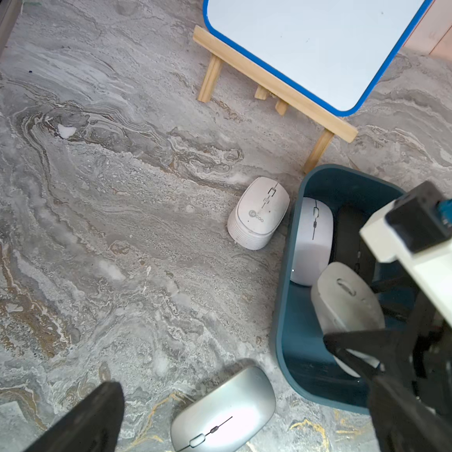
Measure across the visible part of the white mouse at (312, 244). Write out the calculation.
True size ~ 10.1 cm
Opposite edges: (307, 286), (319, 201)
Size in the image = sqrt((319 - 307)**2 + (286 - 201)**2) = 86 px
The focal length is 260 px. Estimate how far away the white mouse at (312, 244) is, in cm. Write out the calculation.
Depth = focal length * true size / size in the image = 260 * 10.1 / 86 = 30.5 cm
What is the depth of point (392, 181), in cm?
40.5
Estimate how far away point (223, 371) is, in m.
0.29
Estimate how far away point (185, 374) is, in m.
0.28
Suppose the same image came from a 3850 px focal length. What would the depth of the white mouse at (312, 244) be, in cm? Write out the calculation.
Depth = focal length * true size / size in the image = 3850 * 10.1 / 86 = 452.2 cm
